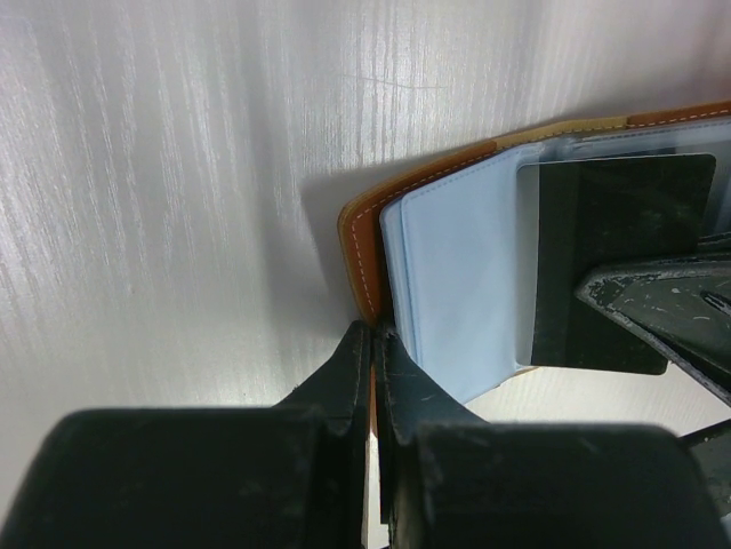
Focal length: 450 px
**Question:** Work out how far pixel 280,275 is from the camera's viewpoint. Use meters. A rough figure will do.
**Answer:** The camera is separated from pixel 280,275 by 0.13 meters.

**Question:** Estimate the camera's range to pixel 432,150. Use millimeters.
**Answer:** Measured from the camera, pixel 432,150 is 131 millimeters away.

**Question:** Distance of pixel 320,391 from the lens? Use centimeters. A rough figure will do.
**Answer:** The estimated depth of pixel 320,391 from the camera is 9 centimeters.

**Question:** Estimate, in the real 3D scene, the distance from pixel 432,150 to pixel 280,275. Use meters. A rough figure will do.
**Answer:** A straight line from pixel 432,150 to pixel 280,275 would be 0.06 meters long.

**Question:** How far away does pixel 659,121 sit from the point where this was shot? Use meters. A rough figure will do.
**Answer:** The depth of pixel 659,121 is 0.15 meters.

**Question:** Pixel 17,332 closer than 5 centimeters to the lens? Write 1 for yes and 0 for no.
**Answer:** 0

